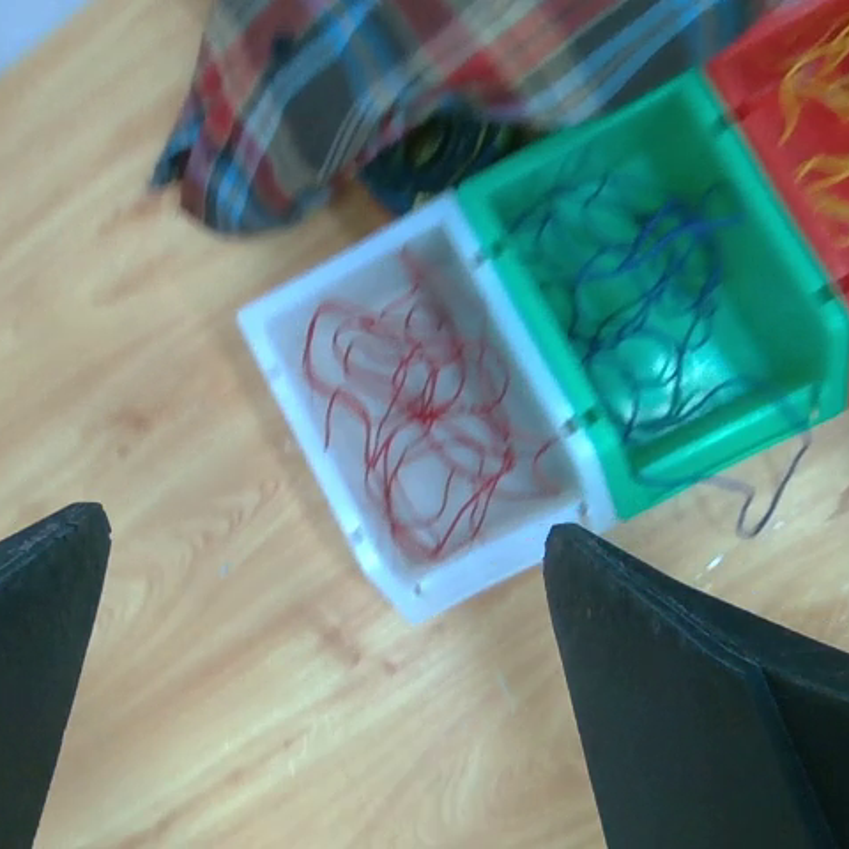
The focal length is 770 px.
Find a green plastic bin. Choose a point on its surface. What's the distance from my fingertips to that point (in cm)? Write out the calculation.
Where the fingertips would meet: at (322, 527), depth ≈ 14.9 cm
Green plastic bin: at (779, 345), depth ≈ 37.6 cm
Forward = object depth - fingertip depth = 37.6 - 14.9 = 22.7 cm
Right of the fingertips ≈ 22.5 cm
Down from the fingertips ≈ -6.2 cm
Straight-line distance = sqrt(forward^2 + right^2 + down^2) = sqrt(22.7^2 + 22.5^2 + (-6.2)^2) = 32.6 cm
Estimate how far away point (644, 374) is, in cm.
41.2
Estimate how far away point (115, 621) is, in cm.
46.8
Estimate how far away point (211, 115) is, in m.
0.414
